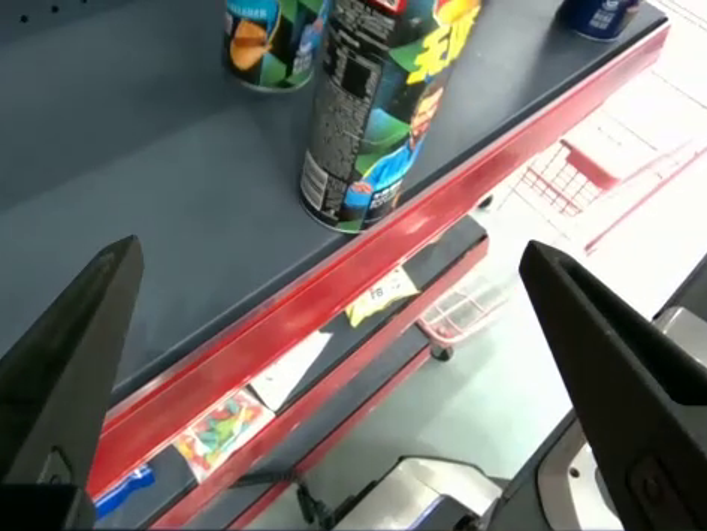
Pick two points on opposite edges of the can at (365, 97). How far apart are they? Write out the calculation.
True size ≈ 6.3 cm
Endpoints: (320, 79), (429, 124)
Apparent size = √((429 - 320)² + (124 - 79)²) = 118 px
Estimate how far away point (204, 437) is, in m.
0.613
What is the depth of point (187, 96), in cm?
36.2
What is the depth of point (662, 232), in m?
1.675
